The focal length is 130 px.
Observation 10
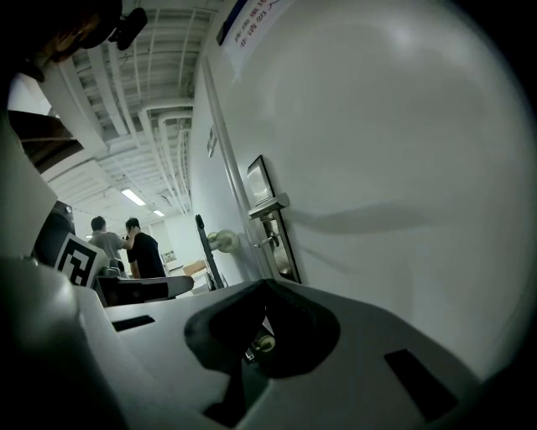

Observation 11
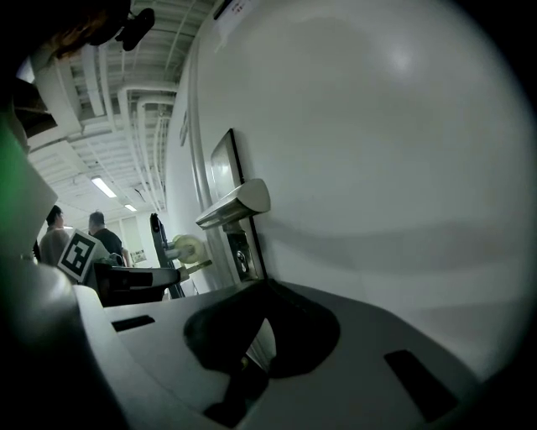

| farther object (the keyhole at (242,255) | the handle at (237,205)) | keyhole |
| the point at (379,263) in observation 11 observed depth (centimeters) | 7.5 |
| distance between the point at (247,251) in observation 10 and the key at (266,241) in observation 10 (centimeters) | 29.1 |
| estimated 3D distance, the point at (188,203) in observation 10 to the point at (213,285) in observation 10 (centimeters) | 406.4 |
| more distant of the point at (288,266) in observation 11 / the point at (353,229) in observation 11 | point at (288,266) in observation 11 |
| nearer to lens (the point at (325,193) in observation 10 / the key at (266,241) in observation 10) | point at (325,193) in observation 10 |
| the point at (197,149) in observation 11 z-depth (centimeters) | 29.5 |
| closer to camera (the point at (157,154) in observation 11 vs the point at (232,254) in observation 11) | point at (232,254) in observation 11 |
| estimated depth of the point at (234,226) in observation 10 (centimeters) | 64.7 |
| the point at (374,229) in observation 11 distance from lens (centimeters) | 7.6 |
